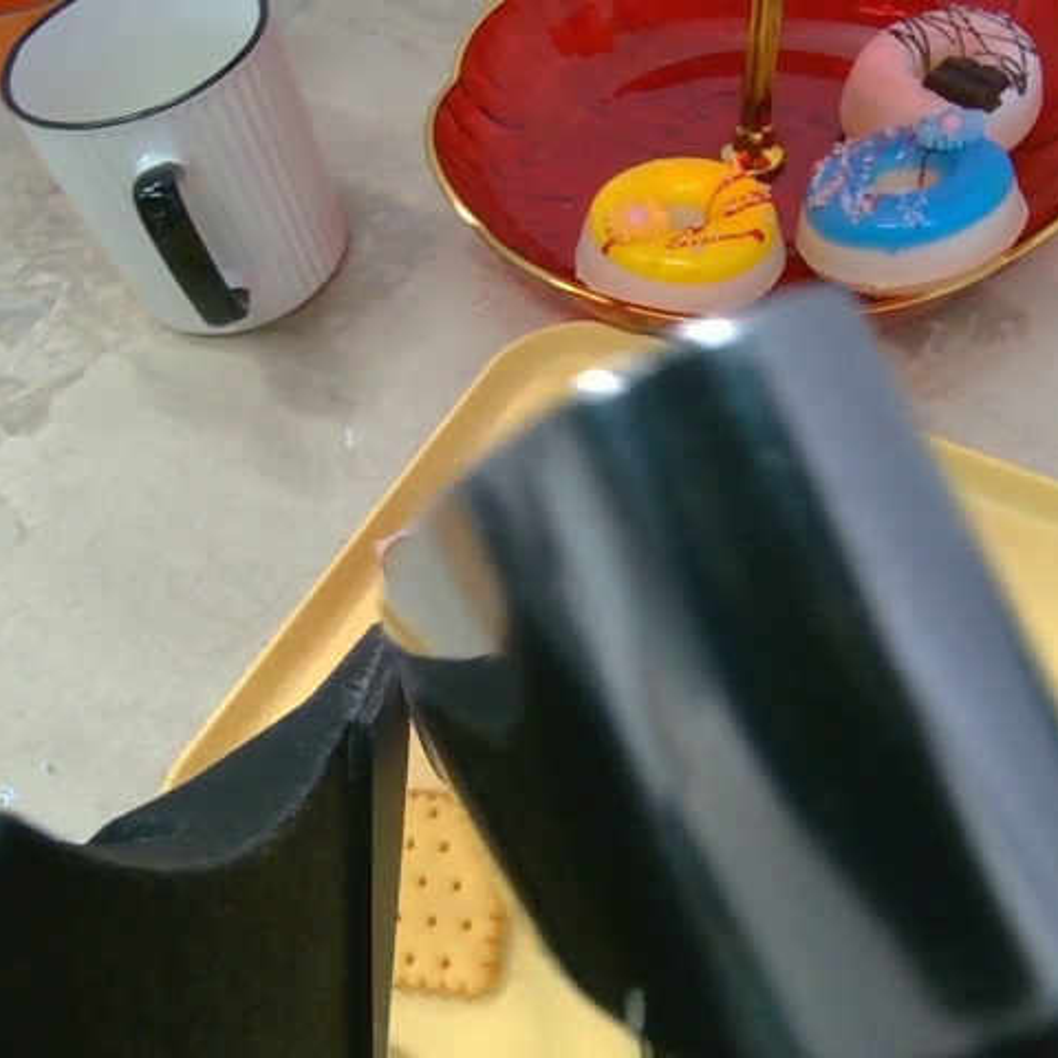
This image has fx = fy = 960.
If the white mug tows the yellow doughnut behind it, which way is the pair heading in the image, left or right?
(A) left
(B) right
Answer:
A
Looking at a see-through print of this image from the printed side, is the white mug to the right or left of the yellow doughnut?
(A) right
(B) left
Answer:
B
